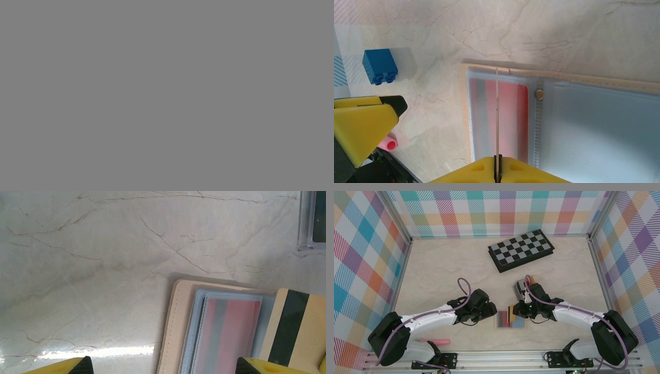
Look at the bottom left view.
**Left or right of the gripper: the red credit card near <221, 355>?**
right

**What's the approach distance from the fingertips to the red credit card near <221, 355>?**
~2.5 inches

